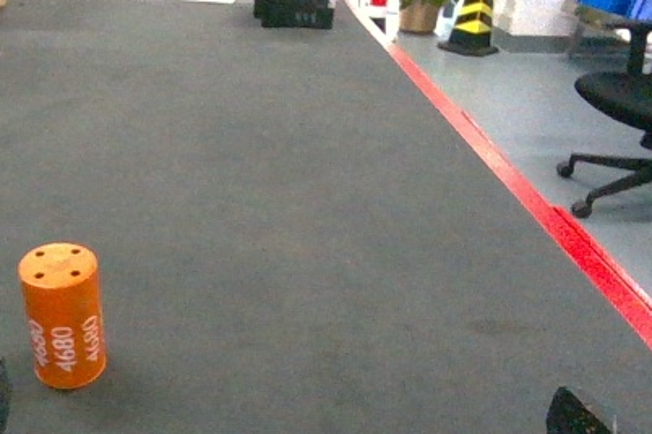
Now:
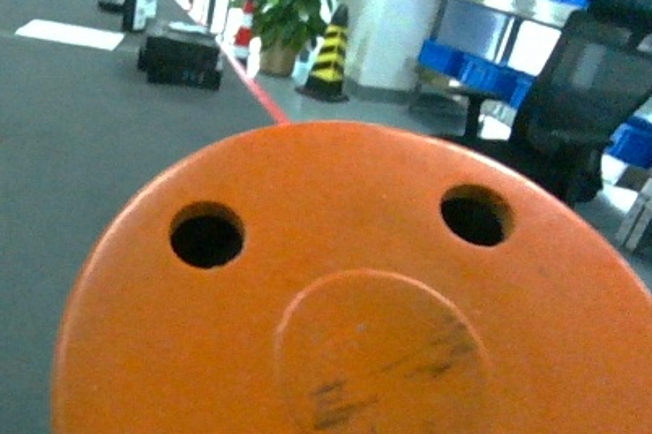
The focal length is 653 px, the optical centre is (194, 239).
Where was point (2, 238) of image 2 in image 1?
[121, 146]
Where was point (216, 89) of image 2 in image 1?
[329, 28]
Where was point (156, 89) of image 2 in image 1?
[269, 32]
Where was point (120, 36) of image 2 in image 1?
out of view
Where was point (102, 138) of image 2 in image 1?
[215, 72]
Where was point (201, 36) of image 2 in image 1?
out of view
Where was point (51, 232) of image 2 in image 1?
[162, 141]
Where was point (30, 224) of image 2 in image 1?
[145, 136]
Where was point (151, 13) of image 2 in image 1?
out of view
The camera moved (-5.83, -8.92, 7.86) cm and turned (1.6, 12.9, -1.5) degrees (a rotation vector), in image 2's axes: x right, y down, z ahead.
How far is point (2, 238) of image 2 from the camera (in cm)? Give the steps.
In image 1: (121, 146)
Lens distortion: small
Without the rotation = (121, 146) rotated by (-1.6, -12.9, 1.5) degrees = (-31, 156)
Shift in y = 156 - 238 = -82 px
Pixels from centre = 156 - 239 = -83 px
Depth = (focal length * move down - pixels from centre * move ahead) / shift = (653 * (-8.92) - (-83) * 7.86) / (-82) = (-5824.76 - (-652.38)) / (-82) = -5172.38 / (-82) = 63.1 cm
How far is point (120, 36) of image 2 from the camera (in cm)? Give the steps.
In image 1: out of view, so can't triangulate
Estimated depth ~ 149.4 cm
